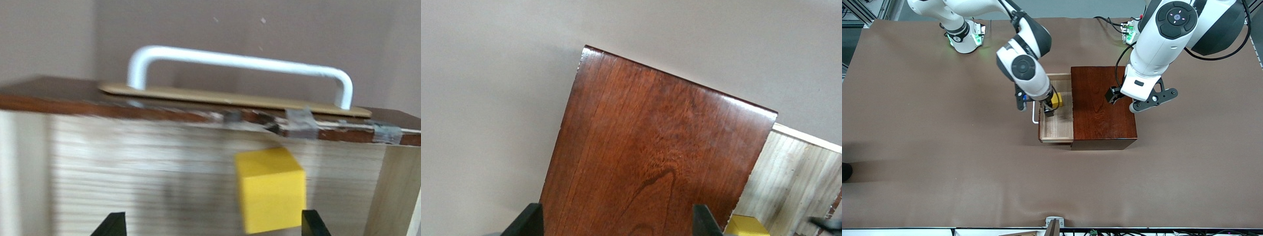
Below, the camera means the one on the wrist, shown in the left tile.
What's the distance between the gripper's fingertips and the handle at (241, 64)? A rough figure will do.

around 11 cm

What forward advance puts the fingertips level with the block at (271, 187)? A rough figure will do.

around 5 cm

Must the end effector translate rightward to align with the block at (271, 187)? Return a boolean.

true

